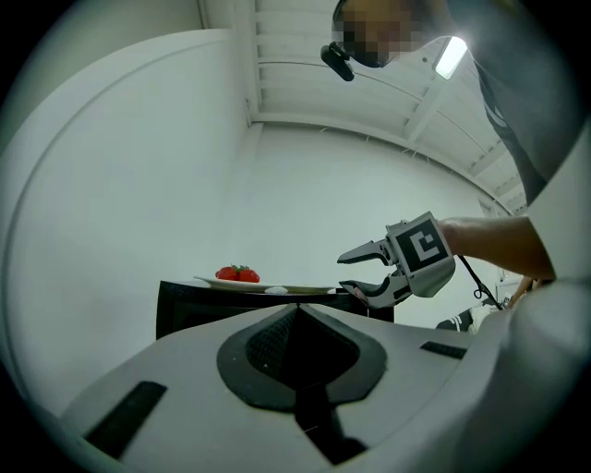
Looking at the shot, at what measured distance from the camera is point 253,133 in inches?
49.56

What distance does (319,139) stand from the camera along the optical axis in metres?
1.348

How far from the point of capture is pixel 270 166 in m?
1.173

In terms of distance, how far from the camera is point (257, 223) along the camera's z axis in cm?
100.4

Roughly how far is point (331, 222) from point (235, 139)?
111.7 cm

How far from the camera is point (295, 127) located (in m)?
1.392

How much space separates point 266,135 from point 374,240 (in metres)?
1.505

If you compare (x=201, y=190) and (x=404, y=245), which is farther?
(x=201, y=190)

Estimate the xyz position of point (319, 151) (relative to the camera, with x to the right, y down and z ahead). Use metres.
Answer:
(0.235, -0.861, 1.286)

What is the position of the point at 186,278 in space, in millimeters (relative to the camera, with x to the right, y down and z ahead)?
(-567, 221, 590)

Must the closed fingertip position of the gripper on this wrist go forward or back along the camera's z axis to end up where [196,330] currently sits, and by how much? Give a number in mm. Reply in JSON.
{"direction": "back", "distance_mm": 49}

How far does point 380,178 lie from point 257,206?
4.056ft

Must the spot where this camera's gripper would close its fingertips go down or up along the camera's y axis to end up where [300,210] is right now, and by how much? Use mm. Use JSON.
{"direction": "up", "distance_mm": 249}

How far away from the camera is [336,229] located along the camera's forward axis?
41.03 inches

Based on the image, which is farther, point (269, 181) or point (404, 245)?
point (269, 181)

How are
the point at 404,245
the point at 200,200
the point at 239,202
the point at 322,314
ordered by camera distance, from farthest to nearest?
the point at 239,202
the point at 200,200
the point at 404,245
the point at 322,314

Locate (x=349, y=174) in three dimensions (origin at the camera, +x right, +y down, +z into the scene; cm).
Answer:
(50.1, -58.5, 122.2)

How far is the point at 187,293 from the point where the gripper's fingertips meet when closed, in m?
0.146

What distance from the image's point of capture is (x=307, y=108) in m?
1.272

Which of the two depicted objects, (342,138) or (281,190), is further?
(342,138)

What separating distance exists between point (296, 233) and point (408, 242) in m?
0.884

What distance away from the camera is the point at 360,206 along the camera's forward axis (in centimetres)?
112.3

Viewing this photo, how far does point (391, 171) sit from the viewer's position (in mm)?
1305

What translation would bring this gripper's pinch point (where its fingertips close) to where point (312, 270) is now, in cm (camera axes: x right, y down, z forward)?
(10.0, 18.6, 83.0)

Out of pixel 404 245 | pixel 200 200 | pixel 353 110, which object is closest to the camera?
pixel 404 245

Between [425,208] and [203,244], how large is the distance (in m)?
2.057

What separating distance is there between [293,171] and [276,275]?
888 millimetres
